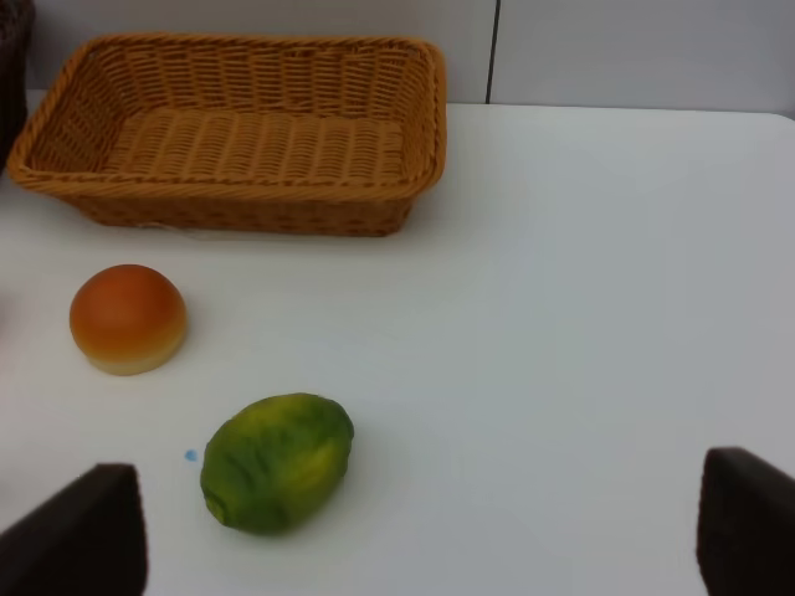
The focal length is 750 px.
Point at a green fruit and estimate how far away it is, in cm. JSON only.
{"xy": [277, 461], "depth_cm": 36.2}
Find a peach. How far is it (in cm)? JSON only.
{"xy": [127, 318], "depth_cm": 44.9}
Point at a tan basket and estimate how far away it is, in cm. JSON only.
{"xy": [422, 124], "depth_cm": 58.3}
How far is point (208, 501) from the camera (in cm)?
36.9
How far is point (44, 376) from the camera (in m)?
0.474
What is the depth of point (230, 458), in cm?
36.3
